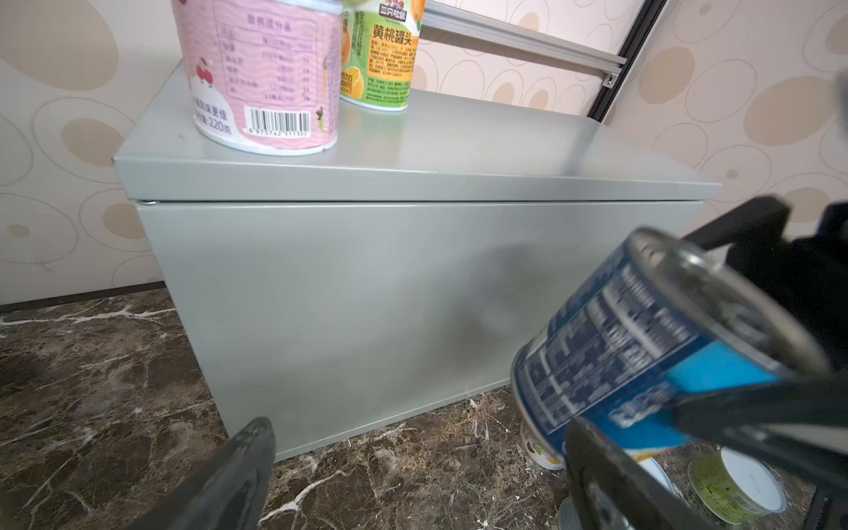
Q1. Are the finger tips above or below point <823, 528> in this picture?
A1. above

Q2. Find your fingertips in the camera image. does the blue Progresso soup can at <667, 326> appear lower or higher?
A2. higher

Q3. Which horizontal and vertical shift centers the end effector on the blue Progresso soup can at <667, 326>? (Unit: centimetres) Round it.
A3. 10 right and 2 up

